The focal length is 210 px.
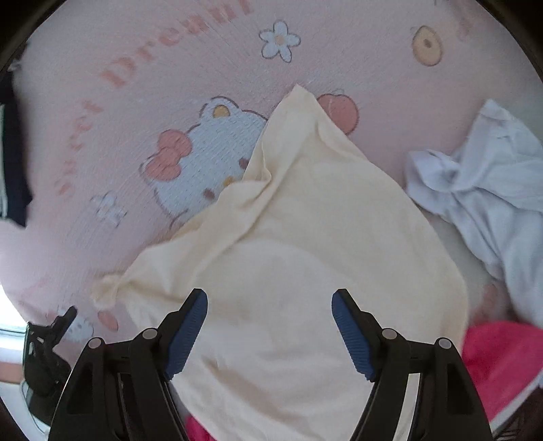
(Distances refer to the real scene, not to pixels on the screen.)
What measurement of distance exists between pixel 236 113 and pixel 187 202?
0.436 feet

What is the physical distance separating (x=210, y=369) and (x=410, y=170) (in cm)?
35.4

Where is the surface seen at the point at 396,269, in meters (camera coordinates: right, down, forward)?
(0.121, 0.033, 0.173)

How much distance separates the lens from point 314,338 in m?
0.200

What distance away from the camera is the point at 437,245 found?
0.155 meters

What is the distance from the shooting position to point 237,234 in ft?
0.819

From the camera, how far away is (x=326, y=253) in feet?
0.690

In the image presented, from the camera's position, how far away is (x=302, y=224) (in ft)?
0.742

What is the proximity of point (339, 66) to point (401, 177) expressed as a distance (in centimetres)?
17.6

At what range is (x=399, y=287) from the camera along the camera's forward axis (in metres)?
0.169

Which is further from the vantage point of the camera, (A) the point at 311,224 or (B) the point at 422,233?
(A) the point at 311,224

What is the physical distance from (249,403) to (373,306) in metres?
0.206

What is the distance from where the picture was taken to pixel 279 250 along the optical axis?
234 millimetres

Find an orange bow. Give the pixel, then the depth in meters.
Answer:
(170, 155), 0.235 meters

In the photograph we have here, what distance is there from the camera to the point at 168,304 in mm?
273

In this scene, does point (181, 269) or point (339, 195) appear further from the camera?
point (181, 269)

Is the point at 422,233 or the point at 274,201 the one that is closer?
the point at 422,233

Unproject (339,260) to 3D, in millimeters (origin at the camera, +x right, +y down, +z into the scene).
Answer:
(69, 27, 203)
